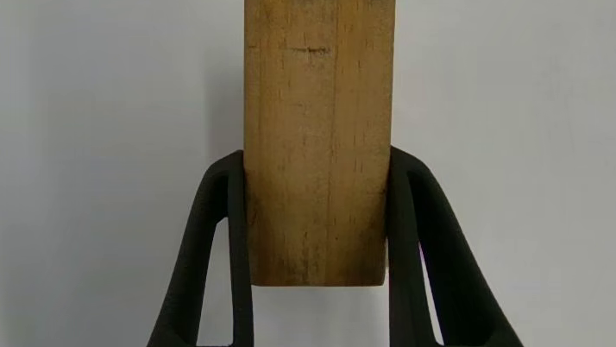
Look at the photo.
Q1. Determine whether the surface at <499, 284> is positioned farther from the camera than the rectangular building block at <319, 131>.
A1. Yes.

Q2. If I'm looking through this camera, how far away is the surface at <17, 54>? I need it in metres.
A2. 0.169 m.

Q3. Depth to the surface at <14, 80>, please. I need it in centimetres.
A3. 16.8 cm.

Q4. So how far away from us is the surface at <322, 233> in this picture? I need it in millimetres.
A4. 127 mm.

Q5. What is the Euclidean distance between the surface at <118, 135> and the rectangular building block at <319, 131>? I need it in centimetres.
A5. 8.0 cm.

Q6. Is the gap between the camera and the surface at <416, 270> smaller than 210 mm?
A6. Yes.

